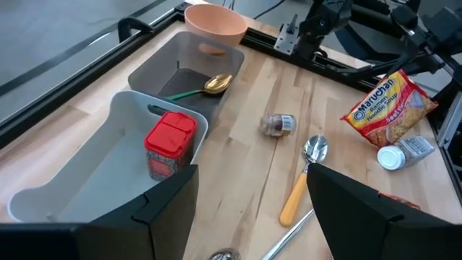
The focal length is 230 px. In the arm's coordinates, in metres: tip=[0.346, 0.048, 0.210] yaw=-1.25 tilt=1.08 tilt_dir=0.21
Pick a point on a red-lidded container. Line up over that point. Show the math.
Red-lidded container: pixel (167, 141)
Going straight down, the gripper lands: below the picture
Offset right in the picture ≈ -0.062 m
Offset up in the picture ≈ 0.121 m
Picture right, in the arm's axes = (cos(yaw), sin(yaw)) = (cos(-1.25), sin(-1.25)) = (0.315, -0.949)
Picture up, in the arm's axes = (-sin(yaw), cos(yaw)) = (0.949, 0.315)
Move = offset right × picture right + offset up × picture up = -0.062 × (0.315, -0.949) + 0.121 × (0.949, 0.315) = (0.095, 0.097) m
Target = tip + move = (0.346, 0.048) + (0.095, 0.097) = (0.441, 0.145) m
Length of the move = √(0.095² + 0.097²) = 0.136 m
Lined up before the move (within 0.02 m)? 0.136 ≥ 0.02, so no
